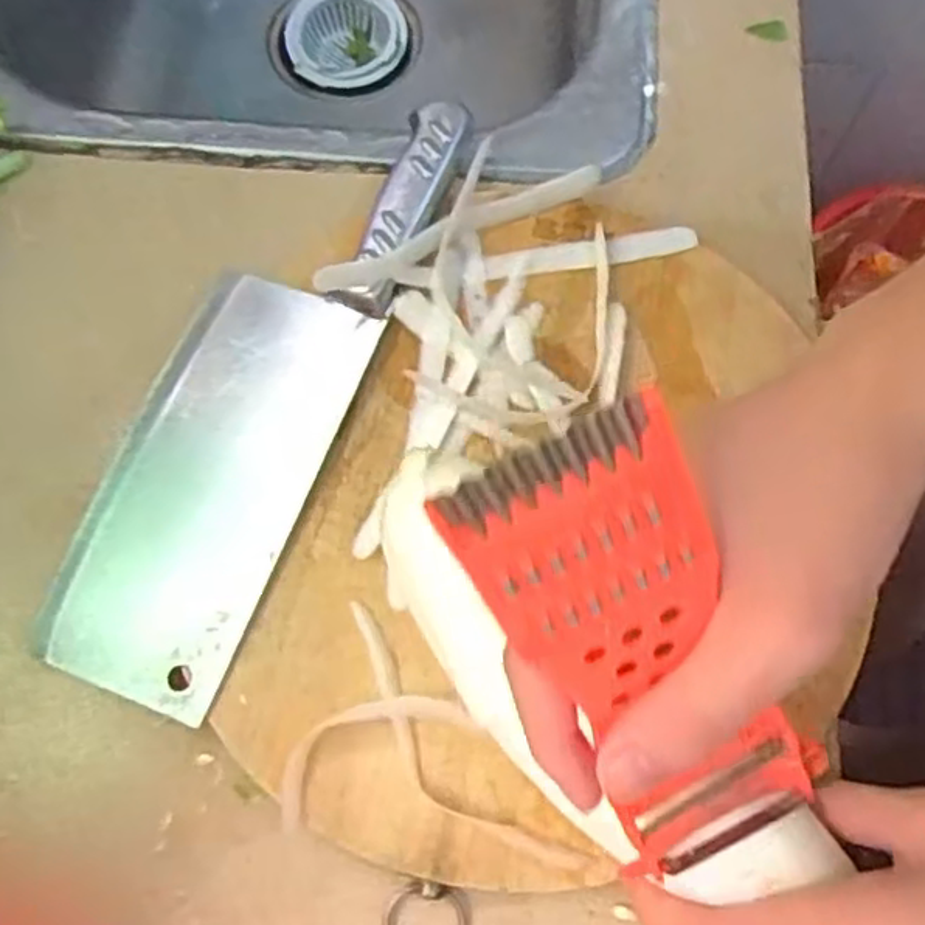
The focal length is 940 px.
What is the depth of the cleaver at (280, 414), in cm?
40.1
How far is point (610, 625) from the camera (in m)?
0.246
